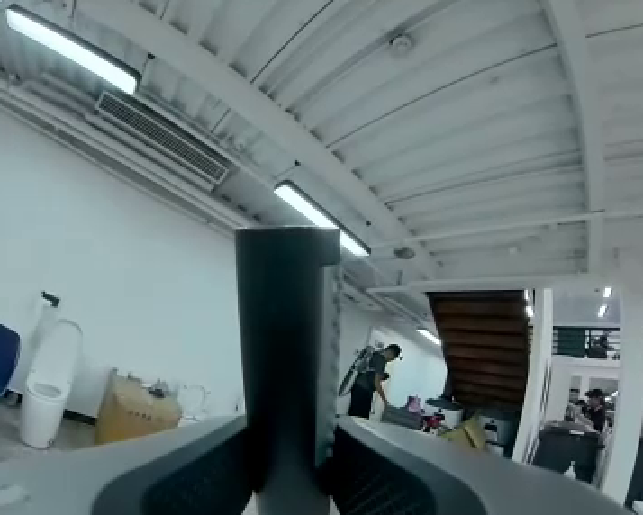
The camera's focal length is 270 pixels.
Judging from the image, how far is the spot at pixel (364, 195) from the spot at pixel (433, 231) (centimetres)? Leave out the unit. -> 88.9
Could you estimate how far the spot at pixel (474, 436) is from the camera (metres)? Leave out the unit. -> 2.135
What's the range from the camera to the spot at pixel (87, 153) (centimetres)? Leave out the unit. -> 210.9
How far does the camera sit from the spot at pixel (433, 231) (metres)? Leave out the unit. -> 2.736
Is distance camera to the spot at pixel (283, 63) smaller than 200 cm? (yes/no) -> yes
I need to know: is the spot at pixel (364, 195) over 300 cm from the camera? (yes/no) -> no
